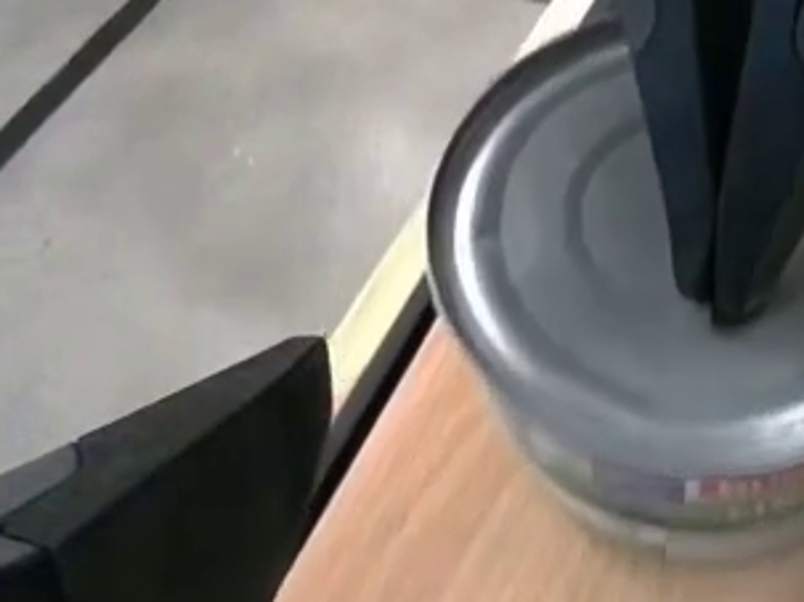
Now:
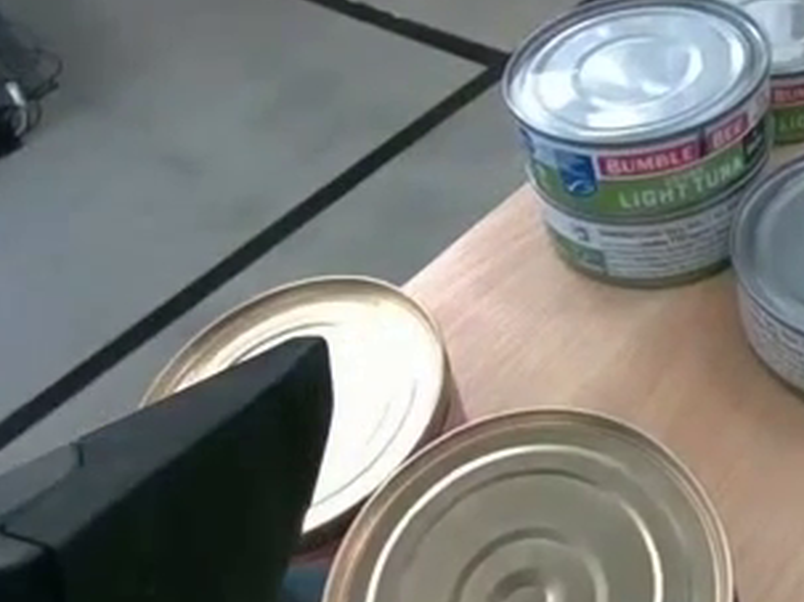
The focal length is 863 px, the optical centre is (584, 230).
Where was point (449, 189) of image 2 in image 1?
[195, 79]
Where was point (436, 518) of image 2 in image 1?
out of view
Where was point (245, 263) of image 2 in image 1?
out of view
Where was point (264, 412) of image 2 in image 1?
on the gripper
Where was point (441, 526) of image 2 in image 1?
out of view
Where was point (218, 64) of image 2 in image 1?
out of view
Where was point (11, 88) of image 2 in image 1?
out of view
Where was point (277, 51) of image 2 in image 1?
out of view
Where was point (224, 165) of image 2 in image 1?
out of view
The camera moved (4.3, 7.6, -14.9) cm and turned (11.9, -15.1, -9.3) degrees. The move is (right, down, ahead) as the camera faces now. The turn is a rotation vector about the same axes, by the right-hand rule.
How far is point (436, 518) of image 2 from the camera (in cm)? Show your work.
In image 1: out of view, so can't triangulate
Depth by eye: about 19.4 cm
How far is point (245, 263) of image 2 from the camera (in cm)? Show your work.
In image 1: out of view, so can't triangulate
Depth by eye: about 175.8 cm
